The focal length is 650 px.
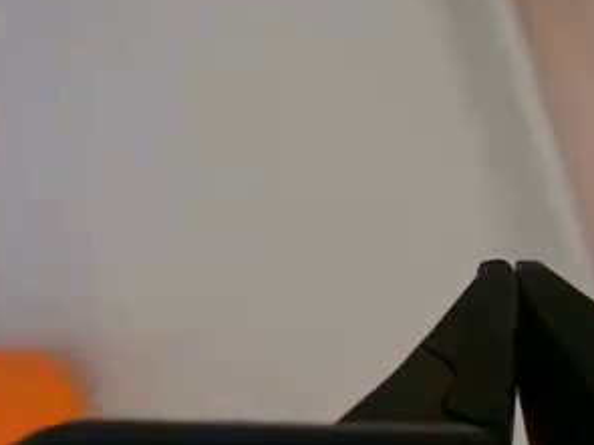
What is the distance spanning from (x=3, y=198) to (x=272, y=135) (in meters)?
0.158

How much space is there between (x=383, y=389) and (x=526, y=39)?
0.278 m

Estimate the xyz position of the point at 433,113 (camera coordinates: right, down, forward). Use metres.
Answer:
(0.067, -0.053, 0.311)

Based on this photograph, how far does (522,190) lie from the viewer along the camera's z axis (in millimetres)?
289

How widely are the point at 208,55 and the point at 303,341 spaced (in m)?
0.162

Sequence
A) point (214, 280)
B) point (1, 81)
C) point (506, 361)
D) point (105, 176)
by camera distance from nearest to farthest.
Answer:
point (506, 361) < point (214, 280) < point (105, 176) < point (1, 81)

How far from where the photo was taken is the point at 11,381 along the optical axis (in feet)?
1.021

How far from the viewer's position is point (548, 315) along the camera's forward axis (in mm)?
80

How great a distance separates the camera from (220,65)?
1.181ft

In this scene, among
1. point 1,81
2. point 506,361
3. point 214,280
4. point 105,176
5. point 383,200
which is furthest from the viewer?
point 1,81

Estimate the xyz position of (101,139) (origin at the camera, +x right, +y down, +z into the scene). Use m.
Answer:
(-0.103, -0.045, 0.378)

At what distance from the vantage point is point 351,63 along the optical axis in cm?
33.2

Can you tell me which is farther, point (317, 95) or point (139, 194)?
point (139, 194)

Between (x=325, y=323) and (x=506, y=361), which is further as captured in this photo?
(x=325, y=323)

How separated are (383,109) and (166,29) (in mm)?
137

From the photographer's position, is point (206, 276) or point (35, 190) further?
point (35, 190)

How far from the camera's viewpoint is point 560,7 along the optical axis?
297mm

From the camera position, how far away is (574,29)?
0.960 ft

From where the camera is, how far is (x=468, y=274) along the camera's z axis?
292mm

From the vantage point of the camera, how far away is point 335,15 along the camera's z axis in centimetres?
34.0

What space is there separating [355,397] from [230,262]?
0.298 feet

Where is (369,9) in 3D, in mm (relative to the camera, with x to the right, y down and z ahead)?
(38, -111, 333)

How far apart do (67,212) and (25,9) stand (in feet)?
0.432
